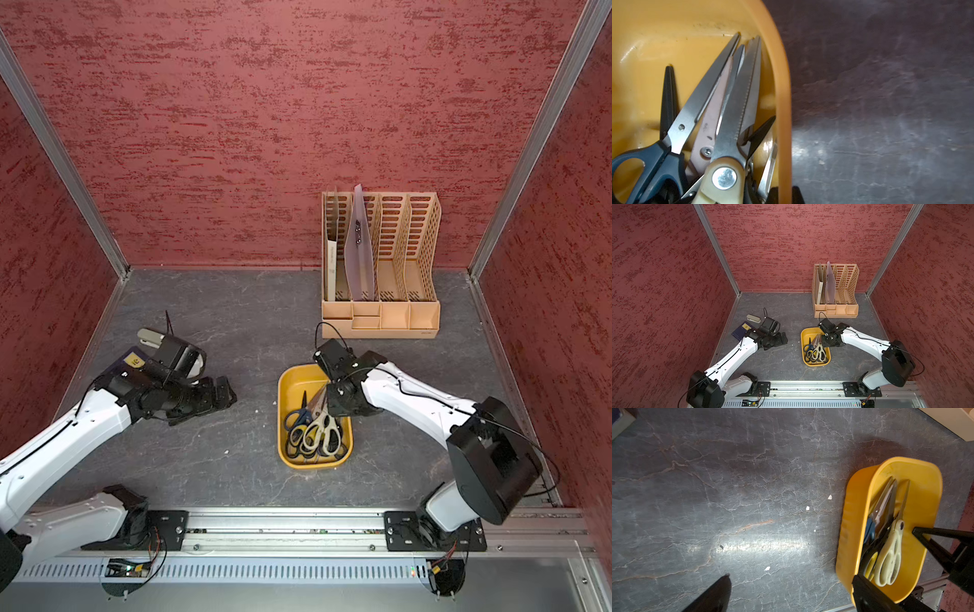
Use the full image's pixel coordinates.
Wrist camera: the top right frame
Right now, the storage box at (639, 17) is 6.5 inches from the gripper tips.
